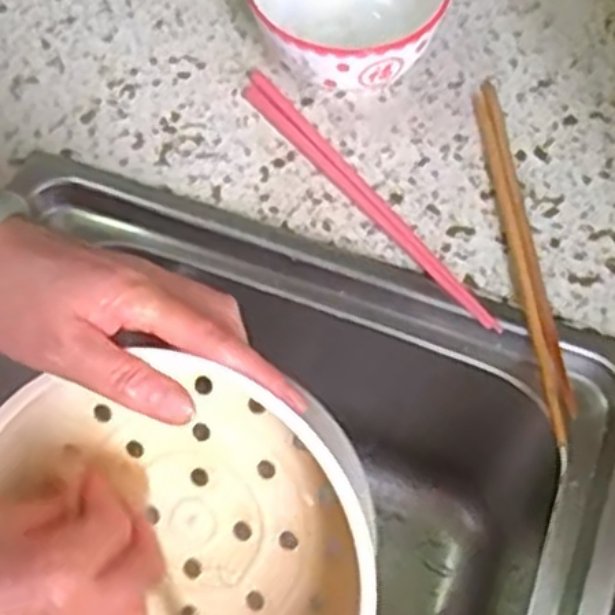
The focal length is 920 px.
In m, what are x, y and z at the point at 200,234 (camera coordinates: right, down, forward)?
(-0.064, -0.044, 0.554)

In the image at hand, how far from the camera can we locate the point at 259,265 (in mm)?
550

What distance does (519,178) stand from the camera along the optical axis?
0.574 meters

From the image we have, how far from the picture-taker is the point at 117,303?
1.258ft

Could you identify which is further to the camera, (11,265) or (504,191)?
(504,191)

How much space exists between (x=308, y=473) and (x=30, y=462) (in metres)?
0.141

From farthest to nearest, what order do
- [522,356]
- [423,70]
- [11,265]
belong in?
[423,70]
[522,356]
[11,265]

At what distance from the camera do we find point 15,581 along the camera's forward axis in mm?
369

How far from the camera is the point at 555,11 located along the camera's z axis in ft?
2.085

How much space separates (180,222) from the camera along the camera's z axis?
55.7cm

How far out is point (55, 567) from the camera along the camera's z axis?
0.376 m

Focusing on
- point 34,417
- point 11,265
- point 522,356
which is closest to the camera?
point 11,265

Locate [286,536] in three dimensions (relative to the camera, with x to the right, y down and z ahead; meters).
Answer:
(-0.010, 0.111, 0.451)

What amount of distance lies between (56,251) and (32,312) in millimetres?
28

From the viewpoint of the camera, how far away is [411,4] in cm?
60.1

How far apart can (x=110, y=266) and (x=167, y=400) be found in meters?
0.061

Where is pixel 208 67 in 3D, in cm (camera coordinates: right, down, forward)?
(-6.6, -16.0, 61.2)

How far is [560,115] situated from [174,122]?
25.1 centimetres

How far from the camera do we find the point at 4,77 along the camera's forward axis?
61.7 centimetres

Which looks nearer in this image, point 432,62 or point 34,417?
point 34,417

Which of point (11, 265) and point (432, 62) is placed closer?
point (11, 265)

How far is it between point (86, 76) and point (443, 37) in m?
0.242

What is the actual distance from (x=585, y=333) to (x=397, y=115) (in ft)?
0.610
